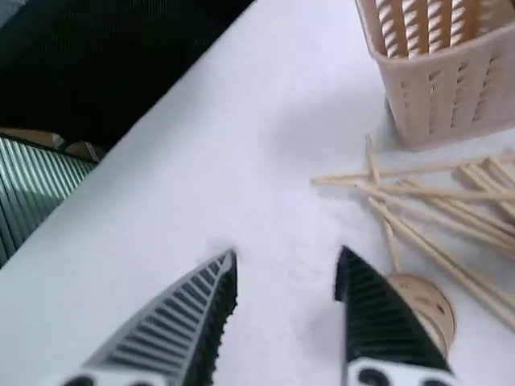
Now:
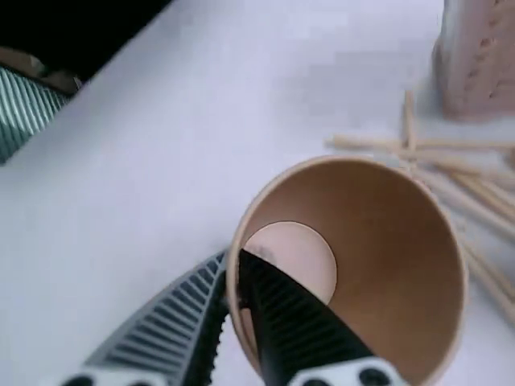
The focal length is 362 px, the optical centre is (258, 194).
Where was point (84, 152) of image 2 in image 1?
[114, 210]
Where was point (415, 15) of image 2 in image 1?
[366, 76]
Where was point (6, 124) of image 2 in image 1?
[36, 192]
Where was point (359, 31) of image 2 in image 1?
[325, 92]
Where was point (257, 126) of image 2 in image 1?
[255, 173]
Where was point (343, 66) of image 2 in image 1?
[316, 120]
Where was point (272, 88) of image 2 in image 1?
[263, 142]
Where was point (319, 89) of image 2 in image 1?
[300, 139]
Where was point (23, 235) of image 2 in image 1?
[67, 286]
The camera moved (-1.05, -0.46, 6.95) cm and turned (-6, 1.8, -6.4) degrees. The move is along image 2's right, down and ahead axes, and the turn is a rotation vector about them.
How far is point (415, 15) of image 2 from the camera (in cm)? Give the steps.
Match in image 1: (366, 76)
Lens distortion: small
Without the rotation = (366, 76) rotated by (6, -1.8, 6.4) degrees = (373, 47)
Parallax in x = 373 - 415 = -42 px
Pixels from centre = 373 - 258 = 115 px
Depth = (focal length · move right - pixels from centre · move ahead) / parallax = (362 · (-1.05) - 115 · 6.95) / (-42) = (-380.1 - 799.25) / (-42) = -1179.35 / (-42) = 28.1 cm
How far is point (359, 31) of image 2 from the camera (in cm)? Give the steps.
Match in image 1: (325, 92)
Lens distortion: small
Without the rotation = (325, 92) rotated by (6, -1.8, 6.4) degrees = (329, 58)
Parallax in x = 329 - 359 = -30 px
Pixels from centre = 329 - 258 = 71 px
Depth = (focal length · move right - pixels from centre · move ahead) / parallax = (362 · (-1.05) - 71 · 6.95) / (-30) = (-380.1 - 493.45) / (-30) = -873.55 / (-30) = 29.1 cm
